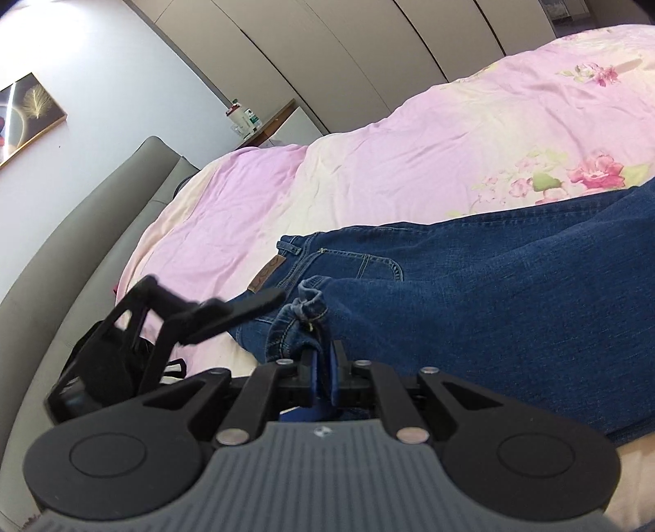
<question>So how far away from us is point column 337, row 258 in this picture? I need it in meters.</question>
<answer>0.383 m</answer>
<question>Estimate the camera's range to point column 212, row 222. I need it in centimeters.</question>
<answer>77.3 cm</answer>
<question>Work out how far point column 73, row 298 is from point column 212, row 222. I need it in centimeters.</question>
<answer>53.9 cm</answer>
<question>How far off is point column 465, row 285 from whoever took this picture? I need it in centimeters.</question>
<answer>25.8 cm</answer>
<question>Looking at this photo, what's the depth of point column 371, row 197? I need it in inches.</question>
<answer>19.7 in</answer>
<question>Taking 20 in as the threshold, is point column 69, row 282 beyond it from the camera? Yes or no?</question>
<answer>yes</answer>
